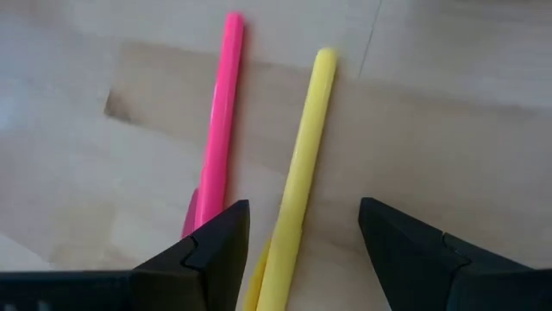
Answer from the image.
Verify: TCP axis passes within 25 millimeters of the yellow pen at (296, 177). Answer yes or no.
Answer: yes
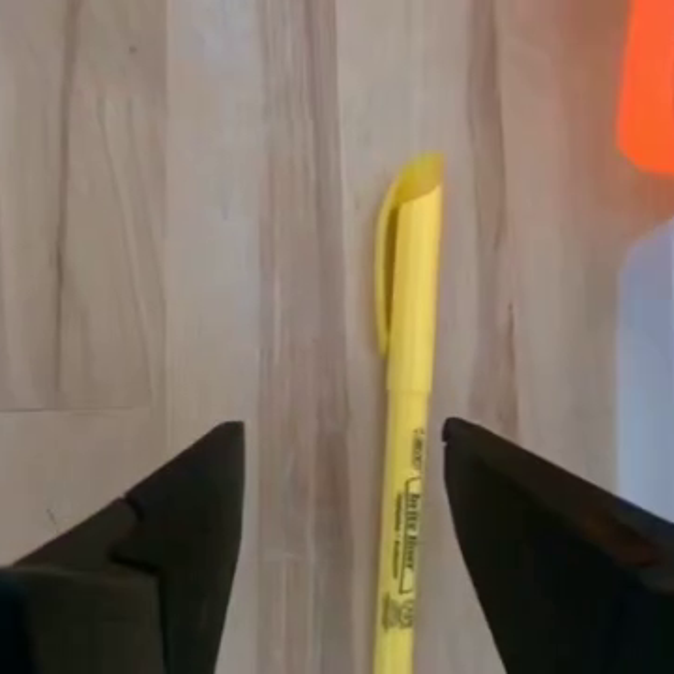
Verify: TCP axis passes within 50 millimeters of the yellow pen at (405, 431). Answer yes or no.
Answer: yes
